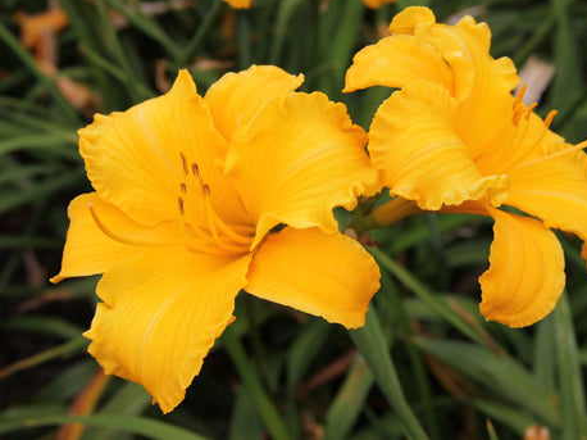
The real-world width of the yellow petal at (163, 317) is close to 4.8 cm.
